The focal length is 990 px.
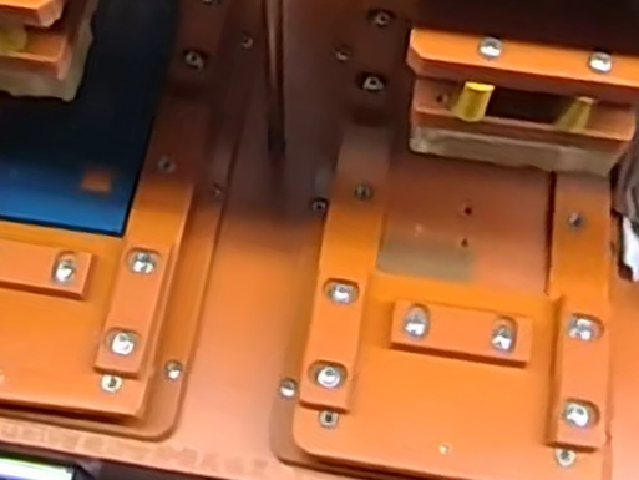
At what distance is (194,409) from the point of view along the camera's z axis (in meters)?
0.43

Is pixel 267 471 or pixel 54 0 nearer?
pixel 54 0

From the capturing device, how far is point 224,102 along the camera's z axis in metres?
0.46

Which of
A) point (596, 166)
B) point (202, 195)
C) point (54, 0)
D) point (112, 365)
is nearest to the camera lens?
point (54, 0)

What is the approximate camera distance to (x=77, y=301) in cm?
40.6

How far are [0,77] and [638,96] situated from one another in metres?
0.20

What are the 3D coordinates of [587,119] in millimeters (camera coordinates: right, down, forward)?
(80, -36, 297)

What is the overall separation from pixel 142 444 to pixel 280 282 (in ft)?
0.33

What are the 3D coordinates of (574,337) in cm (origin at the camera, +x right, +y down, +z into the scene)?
(10.2, 3.8, 39.9)

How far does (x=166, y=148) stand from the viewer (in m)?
0.44

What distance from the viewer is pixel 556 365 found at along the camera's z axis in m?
0.40

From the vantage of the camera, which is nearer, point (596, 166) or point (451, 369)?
point (596, 166)

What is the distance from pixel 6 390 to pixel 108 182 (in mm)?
100

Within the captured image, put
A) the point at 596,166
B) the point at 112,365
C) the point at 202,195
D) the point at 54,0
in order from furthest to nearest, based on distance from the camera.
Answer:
1. the point at 202,195
2. the point at 112,365
3. the point at 596,166
4. the point at 54,0

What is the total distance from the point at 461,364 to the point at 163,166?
0.15 meters

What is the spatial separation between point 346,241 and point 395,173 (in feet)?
0.14

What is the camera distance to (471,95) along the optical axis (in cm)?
29.1

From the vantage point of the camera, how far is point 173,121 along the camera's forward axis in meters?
0.44

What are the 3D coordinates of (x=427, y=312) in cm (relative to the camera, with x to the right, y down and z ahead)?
(4.3, 2.9, 40.0)

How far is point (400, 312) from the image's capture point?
0.40 m

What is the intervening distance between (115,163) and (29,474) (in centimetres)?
14.6

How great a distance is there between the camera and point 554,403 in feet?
1.28

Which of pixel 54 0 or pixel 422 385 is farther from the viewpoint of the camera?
pixel 422 385
